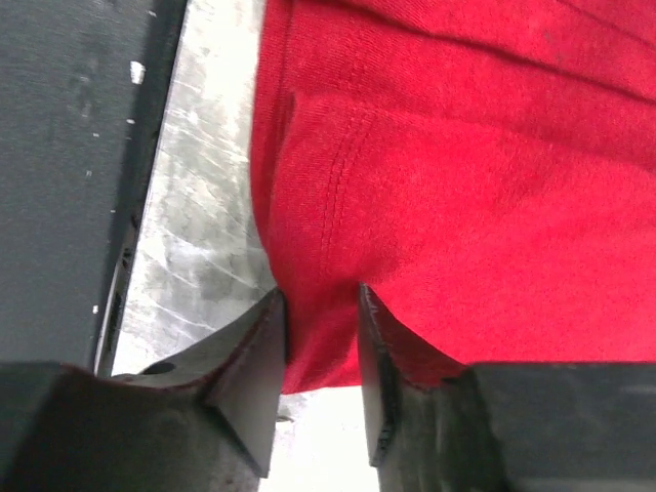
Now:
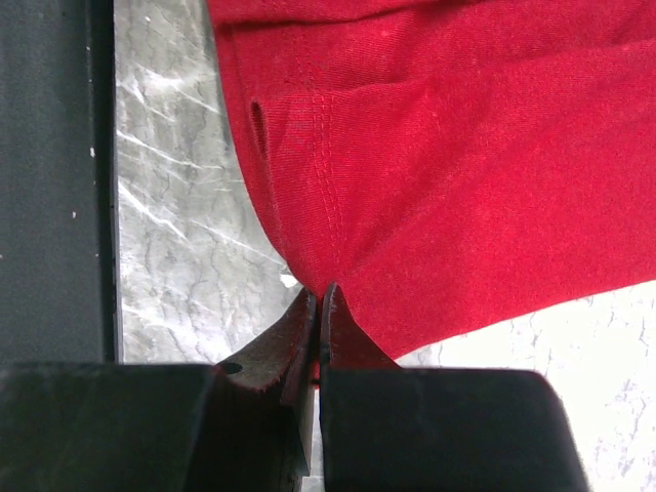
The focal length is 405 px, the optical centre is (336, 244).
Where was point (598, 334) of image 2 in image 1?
hidden
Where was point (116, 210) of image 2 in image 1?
[111, 362]
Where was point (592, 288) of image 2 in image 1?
hidden
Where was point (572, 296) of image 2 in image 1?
hidden
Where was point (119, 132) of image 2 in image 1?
[131, 292]
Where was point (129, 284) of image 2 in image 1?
hidden
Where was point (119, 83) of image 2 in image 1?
[142, 247]
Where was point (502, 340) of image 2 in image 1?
hidden
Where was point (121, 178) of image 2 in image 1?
[124, 334]
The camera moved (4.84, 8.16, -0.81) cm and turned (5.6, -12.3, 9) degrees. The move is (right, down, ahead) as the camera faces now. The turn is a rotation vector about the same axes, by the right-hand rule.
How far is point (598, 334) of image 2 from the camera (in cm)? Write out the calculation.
Same point in image 1: hidden, so can't triangulate
Depth ~ 20.2 cm
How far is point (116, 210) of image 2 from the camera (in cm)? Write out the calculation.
Same point in image 1: (111, 362)
Lens distortion: small
Corrected for the turn = (111, 362) rotated by (-5.6, 12.3, -9) degrees = (230, 420)
Disparity in y = 420 - 210 = 210 px
Pixels from centre = 420 - 244 = 176 px
Depth = (focal length * move down - pixels from centre * move ahead) / disparity = (405 * 8.16 - 176 * (-0.81)) / 210 = (3304.8 - (-142.56)) / 210 = 3447.36 / 210 = 16.4 cm
